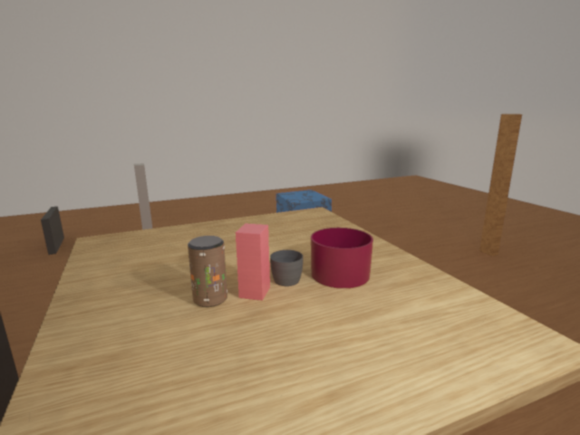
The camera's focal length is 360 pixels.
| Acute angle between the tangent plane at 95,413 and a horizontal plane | 0° |
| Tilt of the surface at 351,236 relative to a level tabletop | 89° |
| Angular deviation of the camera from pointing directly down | 73° |
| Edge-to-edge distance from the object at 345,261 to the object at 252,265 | 97 millimetres |
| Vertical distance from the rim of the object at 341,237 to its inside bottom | 84 millimetres |
